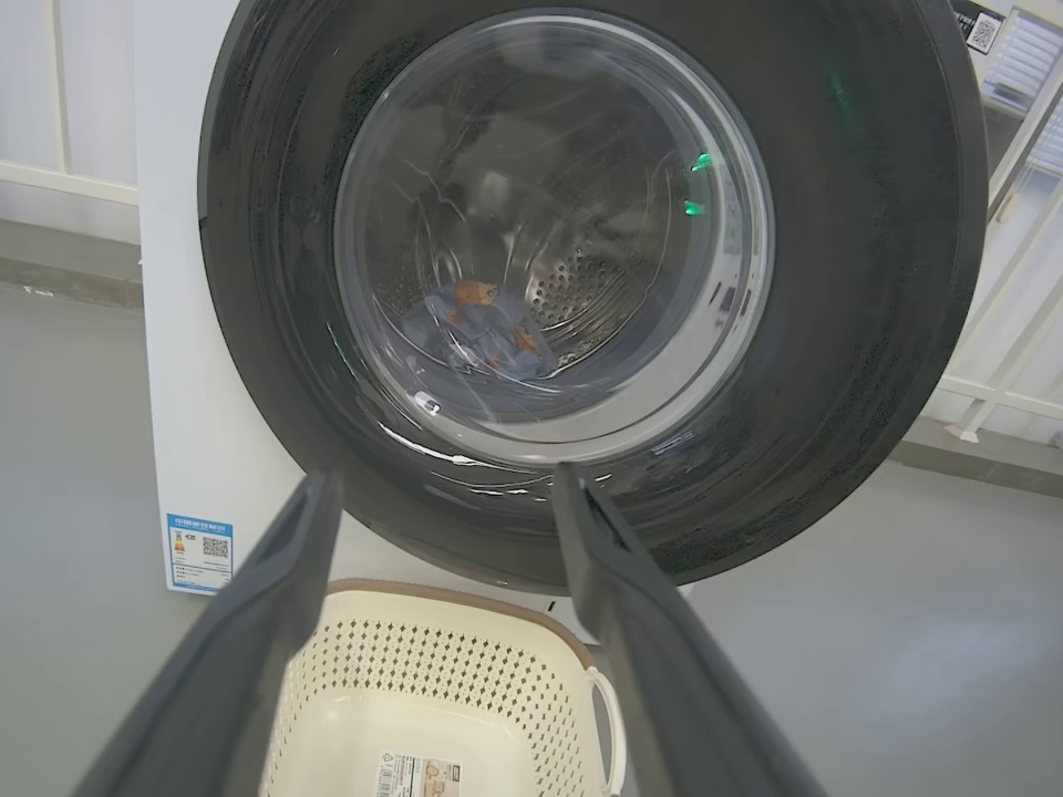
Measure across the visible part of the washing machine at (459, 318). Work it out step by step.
True span ≈ 52.5 cm
Endpoints: (145, 318), (963, 318)
Apparent span = 963 - 145 = 818 px
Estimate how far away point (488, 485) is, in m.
0.426
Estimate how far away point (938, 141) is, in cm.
24.1
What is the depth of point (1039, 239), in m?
1.003
